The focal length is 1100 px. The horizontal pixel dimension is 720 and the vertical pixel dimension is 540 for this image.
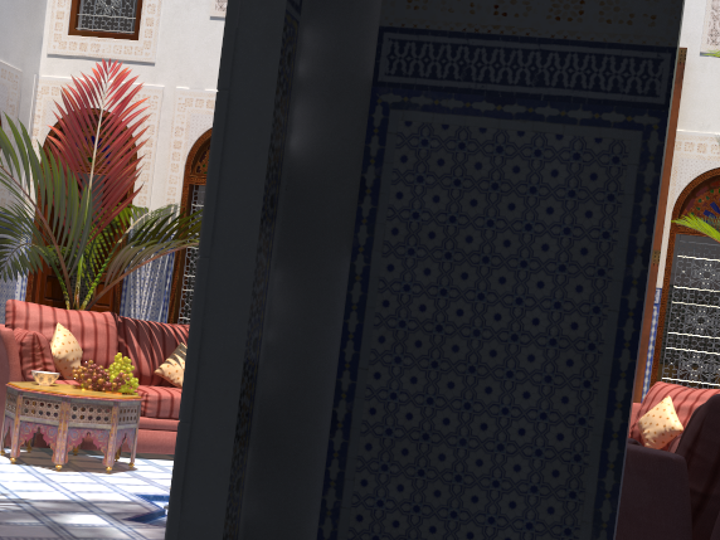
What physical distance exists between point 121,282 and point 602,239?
5616 millimetres

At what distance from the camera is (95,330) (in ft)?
18.7

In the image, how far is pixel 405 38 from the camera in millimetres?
1801

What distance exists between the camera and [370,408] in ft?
5.77

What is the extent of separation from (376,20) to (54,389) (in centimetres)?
336

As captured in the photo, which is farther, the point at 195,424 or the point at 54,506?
the point at 54,506

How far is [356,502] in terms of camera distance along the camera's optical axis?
5.74ft

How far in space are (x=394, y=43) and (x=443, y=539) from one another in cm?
79

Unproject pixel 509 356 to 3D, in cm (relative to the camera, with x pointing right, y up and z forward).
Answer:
(23, -14, 171)

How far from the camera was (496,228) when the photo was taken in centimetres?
173

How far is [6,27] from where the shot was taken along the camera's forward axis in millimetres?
6911

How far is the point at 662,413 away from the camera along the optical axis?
16.5 feet

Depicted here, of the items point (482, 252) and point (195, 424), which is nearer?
point (195, 424)

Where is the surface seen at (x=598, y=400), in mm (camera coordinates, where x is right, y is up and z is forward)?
(367, -201, 1665)

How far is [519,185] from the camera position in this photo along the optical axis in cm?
173

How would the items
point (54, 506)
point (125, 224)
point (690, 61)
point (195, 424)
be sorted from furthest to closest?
point (125, 224)
point (690, 61)
point (54, 506)
point (195, 424)

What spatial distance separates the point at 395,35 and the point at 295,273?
0.41 metres

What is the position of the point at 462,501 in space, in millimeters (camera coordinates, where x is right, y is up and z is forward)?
(161, -364, 1706)

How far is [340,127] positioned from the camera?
6.01 ft

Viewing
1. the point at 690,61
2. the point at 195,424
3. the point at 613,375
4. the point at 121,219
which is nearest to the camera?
the point at 195,424

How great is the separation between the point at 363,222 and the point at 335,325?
172 mm

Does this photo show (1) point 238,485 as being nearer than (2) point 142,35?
Yes

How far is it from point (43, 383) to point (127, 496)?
0.99 meters
